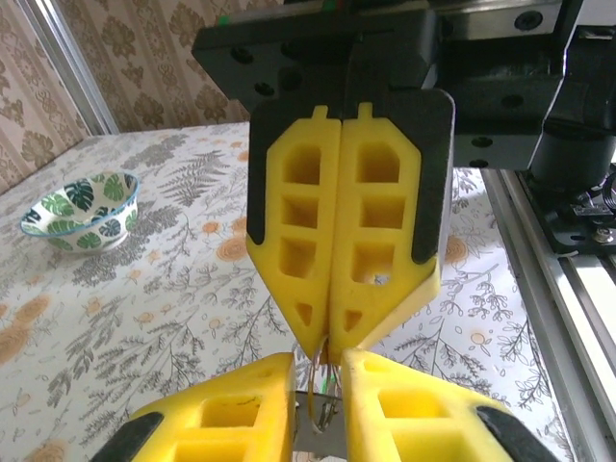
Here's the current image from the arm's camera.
> Answer this for the image: the point at (293,32) closer to the camera than the point at (116,103)?
(A) Yes (B) No
A
> Which one is less deep in the scene, the point at (357,381) or the point at (214,244)?
(A) the point at (357,381) (B) the point at (214,244)
A
> how far away is the point at (300,335) from the camera in this shot
(A) 1.9 inches (B) 7.7 inches (C) 1.0 inches (D) 3.8 inches
D
> How far apart are the point at (122,82) and the point at (557,233) in real space, point to point?
(A) 16.1 inches (B) 57.6 inches (C) 30.5 inches
C
> Next: the point at (557,233) or the point at (122,82), which is closer to the camera?
(A) the point at (122,82) (B) the point at (557,233)
B
> The point at (116,103) is how far from the point at (293,32)?
(A) 56.1 inches (B) 99.4 inches (C) 176.2 inches (D) 31.6 inches
D
